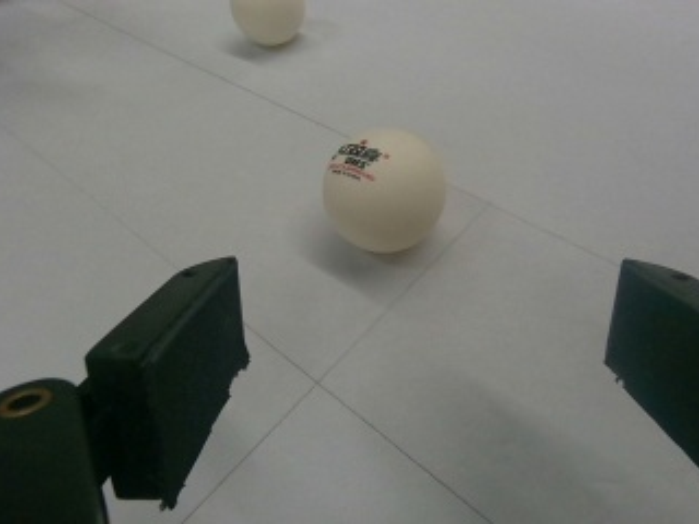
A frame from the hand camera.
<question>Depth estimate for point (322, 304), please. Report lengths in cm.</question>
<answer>Approx. 15.4 cm</answer>
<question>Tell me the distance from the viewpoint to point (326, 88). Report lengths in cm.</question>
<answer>Approx. 23.9 cm</answer>
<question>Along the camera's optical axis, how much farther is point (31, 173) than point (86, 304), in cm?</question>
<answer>Approx. 5.2 cm</answer>
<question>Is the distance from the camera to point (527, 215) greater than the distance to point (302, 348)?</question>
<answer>Yep</answer>
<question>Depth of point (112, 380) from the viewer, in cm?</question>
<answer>Approx. 6.3 cm</answer>
